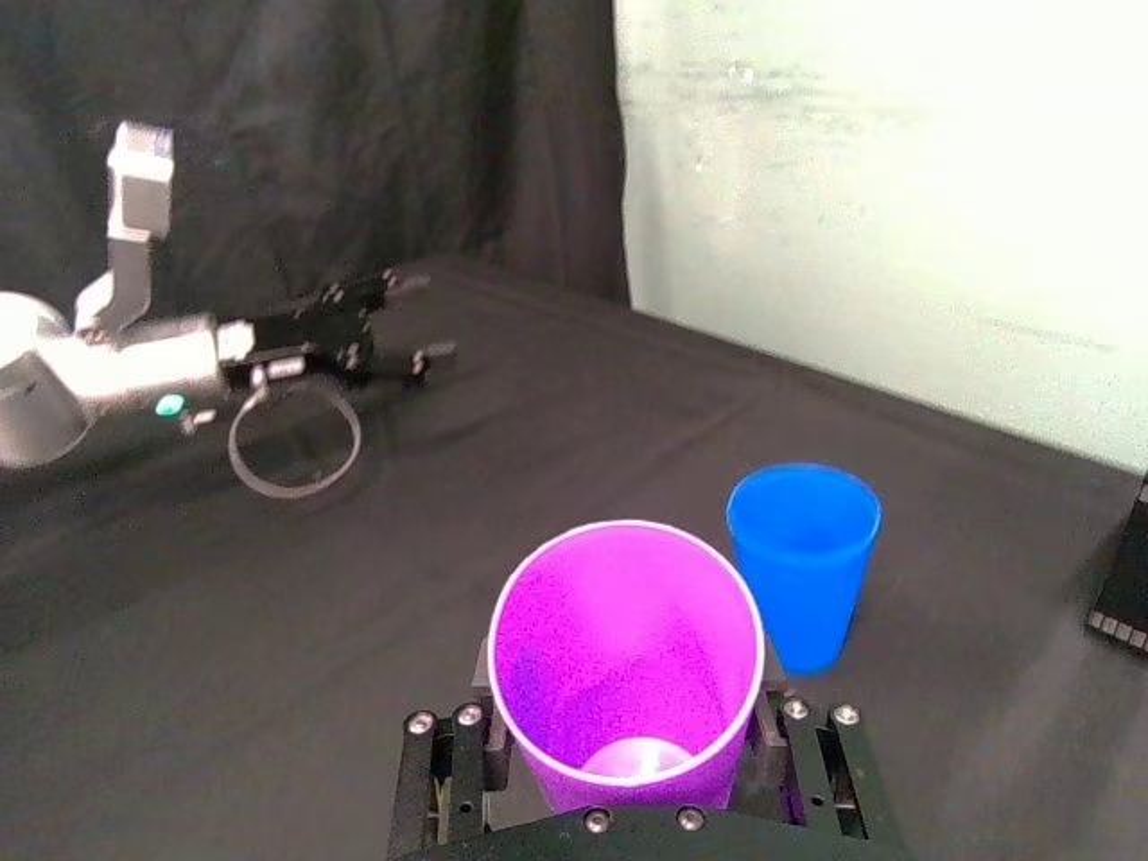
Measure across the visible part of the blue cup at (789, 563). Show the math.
True size ≈ 5.7 cm
Edge pixels: (734, 547), (861, 585)
Size in the image = √((861 − 734)² + (585 − 547)²) = 133 px
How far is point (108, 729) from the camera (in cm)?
35.3
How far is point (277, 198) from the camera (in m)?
0.82
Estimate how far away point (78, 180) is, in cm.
71.8
